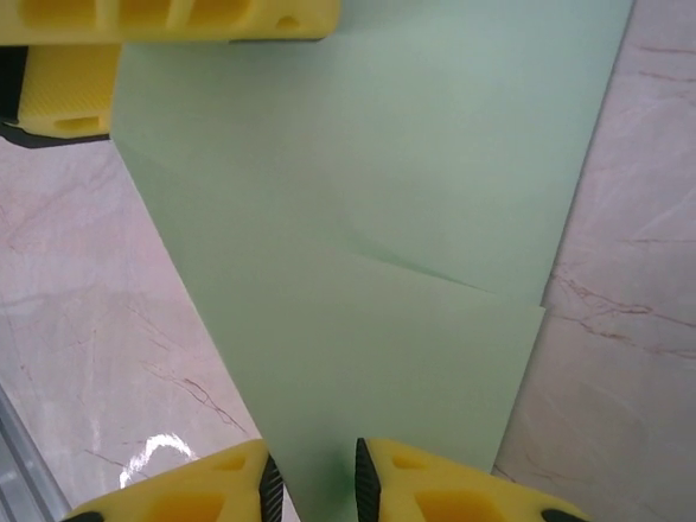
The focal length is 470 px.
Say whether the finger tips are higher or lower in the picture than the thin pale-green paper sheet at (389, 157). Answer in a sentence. The finger tips are lower in the picture.
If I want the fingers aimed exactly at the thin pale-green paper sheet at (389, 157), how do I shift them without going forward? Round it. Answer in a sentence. It needs 2 centimetres right and 5 centimetres up.
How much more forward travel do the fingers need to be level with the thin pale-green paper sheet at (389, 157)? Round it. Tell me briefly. About 4 centimetres along the axis.
